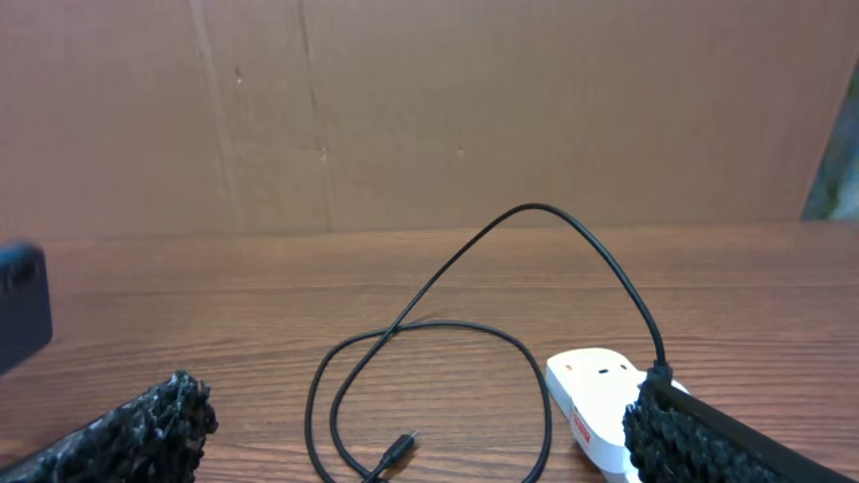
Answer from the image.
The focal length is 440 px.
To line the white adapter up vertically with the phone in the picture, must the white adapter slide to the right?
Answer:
no
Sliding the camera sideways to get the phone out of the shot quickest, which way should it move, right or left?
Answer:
right
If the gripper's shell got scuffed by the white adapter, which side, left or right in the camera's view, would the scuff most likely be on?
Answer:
right
